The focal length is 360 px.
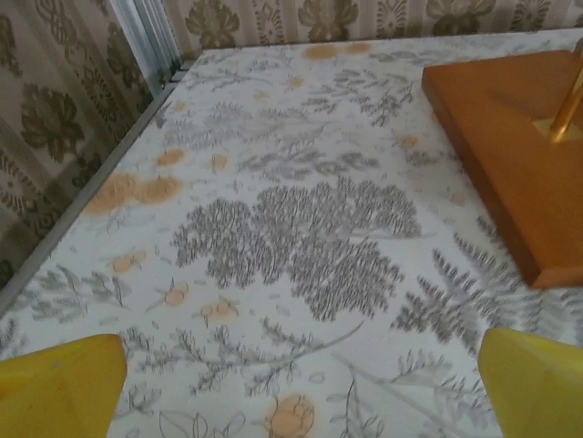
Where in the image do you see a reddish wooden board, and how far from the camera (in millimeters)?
[510,155], 217 millimeters

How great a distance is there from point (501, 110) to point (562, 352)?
22.2 cm

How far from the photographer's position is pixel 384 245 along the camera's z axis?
0.21 metres

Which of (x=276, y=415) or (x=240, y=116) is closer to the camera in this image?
(x=276, y=415)

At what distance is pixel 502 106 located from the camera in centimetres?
25.2

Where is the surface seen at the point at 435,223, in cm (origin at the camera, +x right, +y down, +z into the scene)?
(8.5, 0.2, 21.3)

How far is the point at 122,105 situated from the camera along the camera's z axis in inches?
16.22

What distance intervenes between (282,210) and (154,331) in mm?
106

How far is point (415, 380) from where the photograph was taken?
156 mm

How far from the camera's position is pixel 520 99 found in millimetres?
255

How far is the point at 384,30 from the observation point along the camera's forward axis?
40.7 centimetres

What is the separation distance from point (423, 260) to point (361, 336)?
0.187ft

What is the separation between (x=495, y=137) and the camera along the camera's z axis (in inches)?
9.07

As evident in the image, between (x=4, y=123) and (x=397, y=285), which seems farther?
(x=4, y=123)

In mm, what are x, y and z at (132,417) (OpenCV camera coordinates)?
(-74, 90, 161)

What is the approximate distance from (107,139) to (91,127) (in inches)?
0.94

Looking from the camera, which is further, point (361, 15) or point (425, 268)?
point (361, 15)

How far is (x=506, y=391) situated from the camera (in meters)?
0.08
